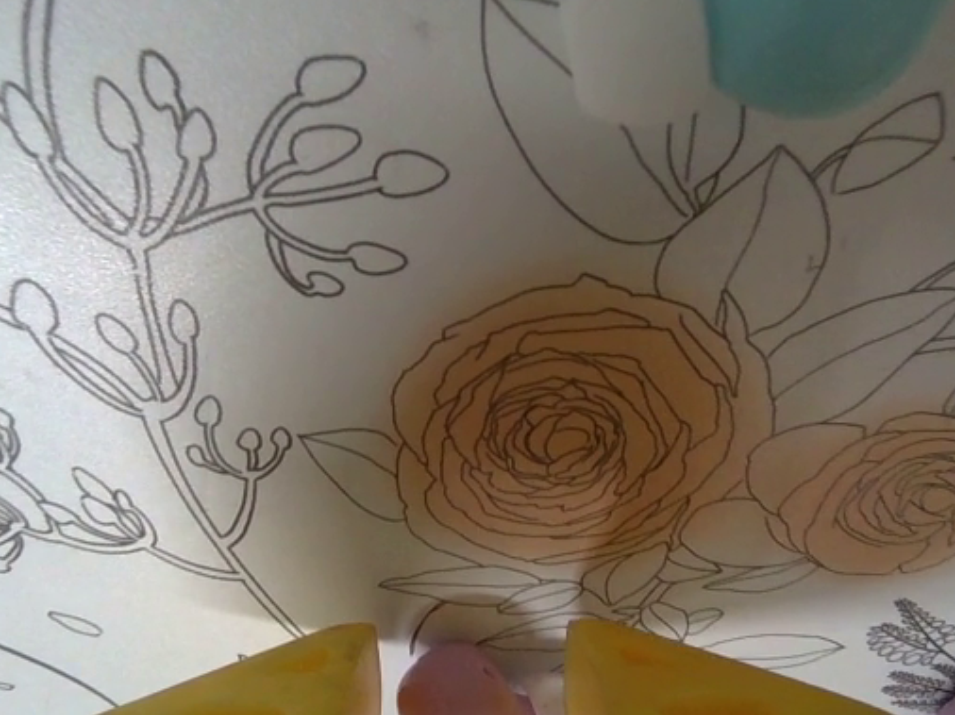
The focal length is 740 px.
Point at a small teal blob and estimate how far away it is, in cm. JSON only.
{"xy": [821, 8], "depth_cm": 5.2}
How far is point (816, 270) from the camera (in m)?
0.07
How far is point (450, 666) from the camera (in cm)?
9.4
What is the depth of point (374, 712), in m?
0.09
